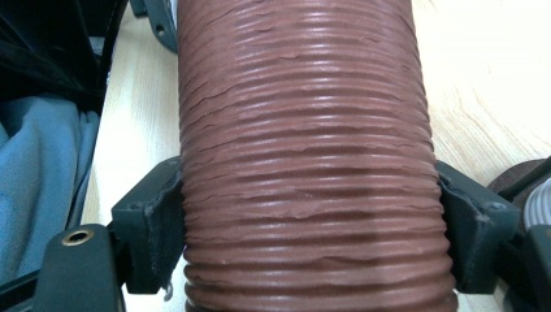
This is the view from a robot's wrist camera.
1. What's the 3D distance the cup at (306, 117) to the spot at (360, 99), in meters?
0.013 meters.
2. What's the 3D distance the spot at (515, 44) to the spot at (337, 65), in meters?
0.296 meters.
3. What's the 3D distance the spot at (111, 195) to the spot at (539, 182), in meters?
0.290 meters.
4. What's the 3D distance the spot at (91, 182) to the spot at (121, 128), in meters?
0.054 meters.
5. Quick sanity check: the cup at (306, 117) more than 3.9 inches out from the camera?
Nope.
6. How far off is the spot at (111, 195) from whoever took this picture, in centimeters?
21.3 centimeters.
